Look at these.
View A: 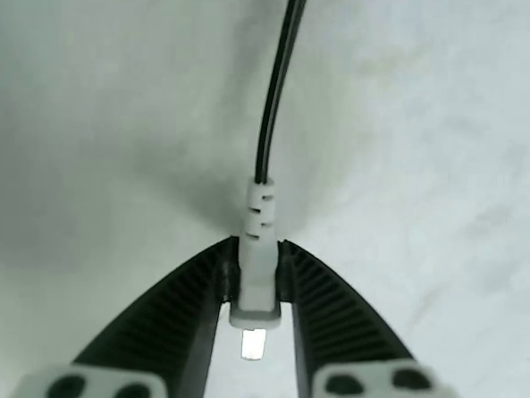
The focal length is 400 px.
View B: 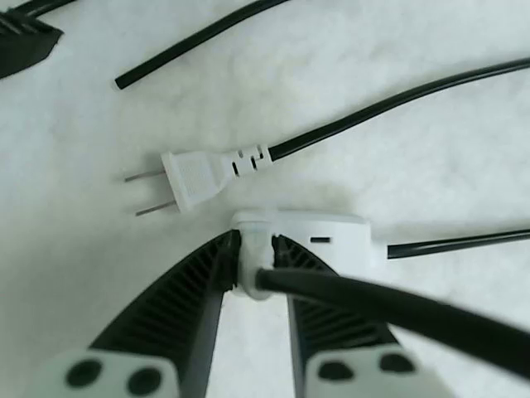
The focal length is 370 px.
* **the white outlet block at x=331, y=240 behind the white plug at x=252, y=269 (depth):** 27 millimeters
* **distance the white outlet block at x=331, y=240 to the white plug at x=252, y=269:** 41 millimeters
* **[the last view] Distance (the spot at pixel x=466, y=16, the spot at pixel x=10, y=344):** 226 millimeters
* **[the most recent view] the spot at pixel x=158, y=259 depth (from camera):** 151 millimeters
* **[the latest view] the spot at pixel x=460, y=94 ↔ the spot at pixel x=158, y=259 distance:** 138 millimeters
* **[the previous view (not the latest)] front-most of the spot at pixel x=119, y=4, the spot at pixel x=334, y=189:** the spot at pixel x=119, y=4
